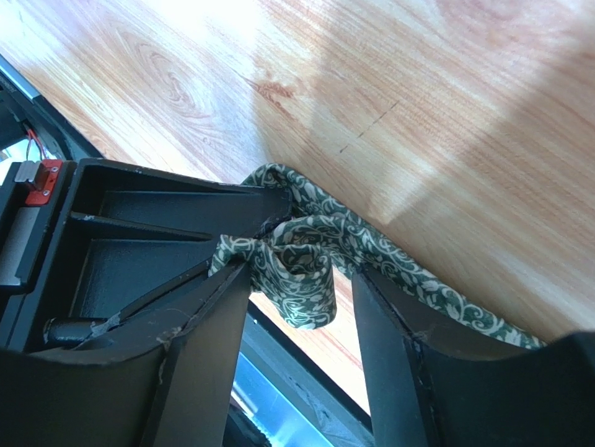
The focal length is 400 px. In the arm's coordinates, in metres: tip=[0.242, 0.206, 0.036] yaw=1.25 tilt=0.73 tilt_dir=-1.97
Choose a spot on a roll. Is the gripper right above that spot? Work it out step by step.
Roll: pixel (300, 266)
Where the gripper would land: (294, 268)
Error right in the image ≈ 0.005 m
Error up in the image ≈ 0.008 m
Image right, in the arm's axes = (cos(yaw), sin(yaw)) = (cos(1.25), sin(1.25)) = (0.315, 0.949)
Image up, in the arm's axes = (-sin(yaw), cos(yaw)) = (-0.949, 0.315)
Move = error right × image right + error up × image up = 0.005 × (0.315, 0.949) + 0.008 × (-0.949, 0.315) = (-0.006, 0.007) m
New position = tip + move = (0.242, 0.206) + (-0.006, 0.007) = (0.236, 0.213) m
Length of the move = √((-0.006)² + 0.007²) = 0.009 m
Lined up (within 0.02 m)? 0.009 < 0.02, so yes
